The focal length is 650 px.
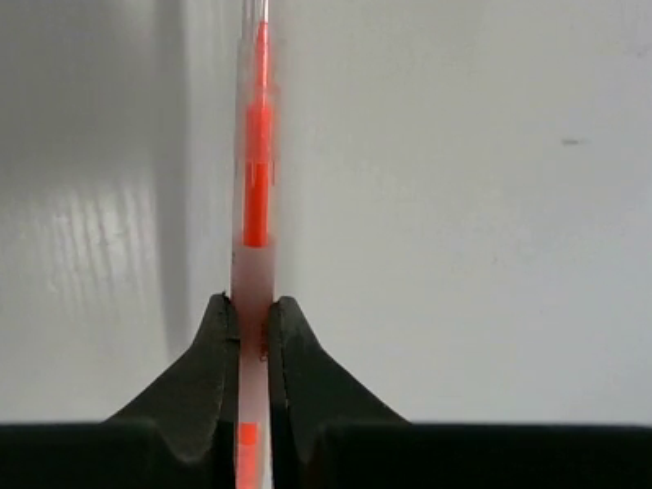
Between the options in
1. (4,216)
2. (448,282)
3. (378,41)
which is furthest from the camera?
(448,282)

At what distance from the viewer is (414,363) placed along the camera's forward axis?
0.932 feet

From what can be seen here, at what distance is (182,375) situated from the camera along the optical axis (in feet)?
0.314

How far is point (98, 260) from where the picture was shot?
0.210 meters

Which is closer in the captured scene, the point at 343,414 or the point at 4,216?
the point at 343,414

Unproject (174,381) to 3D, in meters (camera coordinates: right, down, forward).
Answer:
(-0.022, 0.020, 0.093)

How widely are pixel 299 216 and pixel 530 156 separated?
0.327 feet

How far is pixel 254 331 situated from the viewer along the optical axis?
0.390 feet

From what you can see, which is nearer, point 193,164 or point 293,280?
point 193,164

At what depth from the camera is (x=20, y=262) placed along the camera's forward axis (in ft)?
0.654

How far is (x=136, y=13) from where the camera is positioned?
7.30 inches

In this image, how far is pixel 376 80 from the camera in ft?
0.739

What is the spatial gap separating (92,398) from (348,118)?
13.7 centimetres

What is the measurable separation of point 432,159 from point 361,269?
5.0 cm

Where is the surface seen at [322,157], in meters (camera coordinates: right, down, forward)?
(-0.002, -0.031, 0.229)

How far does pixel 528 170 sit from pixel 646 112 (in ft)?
0.198

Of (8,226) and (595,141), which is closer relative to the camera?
(8,226)

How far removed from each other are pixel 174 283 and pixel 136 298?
1.4 cm

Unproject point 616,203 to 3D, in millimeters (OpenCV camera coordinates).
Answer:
(128, -18, 295)

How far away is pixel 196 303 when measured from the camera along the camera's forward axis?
0.756ft

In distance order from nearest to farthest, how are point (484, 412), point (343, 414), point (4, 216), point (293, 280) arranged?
1. point (343, 414)
2. point (4, 216)
3. point (293, 280)
4. point (484, 412)

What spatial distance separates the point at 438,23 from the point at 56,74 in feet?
0.426

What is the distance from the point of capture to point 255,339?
0.114 metres
